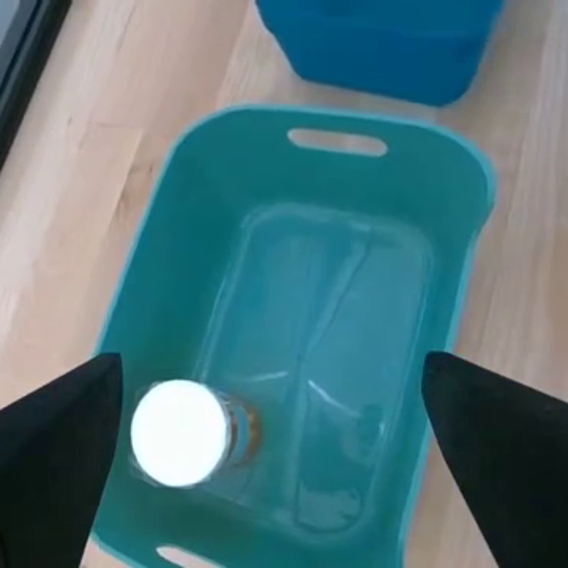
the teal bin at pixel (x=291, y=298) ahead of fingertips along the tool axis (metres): 0.171
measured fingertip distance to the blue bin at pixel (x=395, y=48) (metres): 0.213
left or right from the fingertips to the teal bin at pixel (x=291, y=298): right
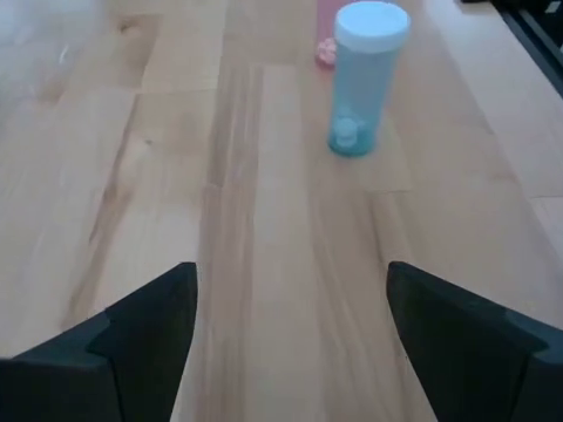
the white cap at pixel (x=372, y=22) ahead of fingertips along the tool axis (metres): 0.055
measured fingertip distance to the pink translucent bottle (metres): 0.214
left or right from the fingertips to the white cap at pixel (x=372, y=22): right
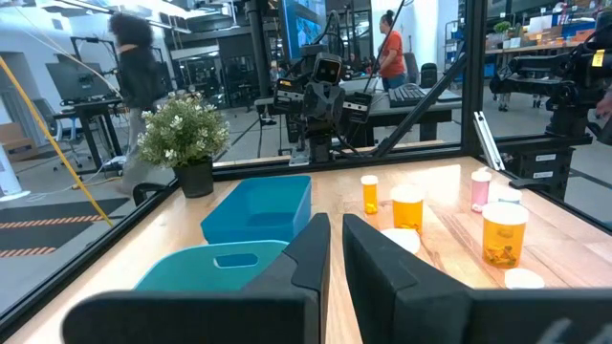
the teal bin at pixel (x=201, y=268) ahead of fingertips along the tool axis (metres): 0.176
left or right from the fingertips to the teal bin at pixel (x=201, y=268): left
